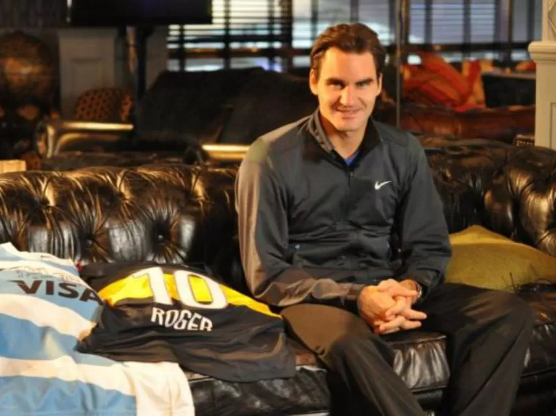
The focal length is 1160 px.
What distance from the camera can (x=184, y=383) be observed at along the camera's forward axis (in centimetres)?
271

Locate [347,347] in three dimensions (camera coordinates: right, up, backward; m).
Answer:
(0.17, -0.33, -2.77)

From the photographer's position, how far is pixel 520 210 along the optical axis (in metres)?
3.80

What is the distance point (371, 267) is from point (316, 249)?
16 centimetres

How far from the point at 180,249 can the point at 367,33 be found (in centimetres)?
84

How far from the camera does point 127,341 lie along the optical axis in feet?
9.13

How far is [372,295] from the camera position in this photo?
2963mm

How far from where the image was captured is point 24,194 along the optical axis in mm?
3334

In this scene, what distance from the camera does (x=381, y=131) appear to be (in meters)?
3.29

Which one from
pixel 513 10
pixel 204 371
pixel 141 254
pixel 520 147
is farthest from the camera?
pixel 513 10

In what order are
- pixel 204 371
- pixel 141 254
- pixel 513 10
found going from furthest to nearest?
pixel 513 10 → pixel 141 254 → pixel 204 371

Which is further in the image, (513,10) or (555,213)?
(513,10)

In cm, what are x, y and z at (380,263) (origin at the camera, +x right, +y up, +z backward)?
(29, -15, -324)

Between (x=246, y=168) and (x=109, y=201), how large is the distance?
1.58 ft

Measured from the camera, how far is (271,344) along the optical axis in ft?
9.47

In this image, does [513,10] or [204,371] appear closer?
[204,371]

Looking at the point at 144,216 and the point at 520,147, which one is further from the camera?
the point at 520,147

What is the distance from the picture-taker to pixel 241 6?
9.49 metres

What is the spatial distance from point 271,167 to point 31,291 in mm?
744

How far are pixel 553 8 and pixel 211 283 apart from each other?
2.49 metres

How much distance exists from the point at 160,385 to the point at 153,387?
21 millimetres

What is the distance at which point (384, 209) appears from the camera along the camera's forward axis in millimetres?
3246

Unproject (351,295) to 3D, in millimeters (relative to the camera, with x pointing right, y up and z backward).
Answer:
(189, -227, -3011)
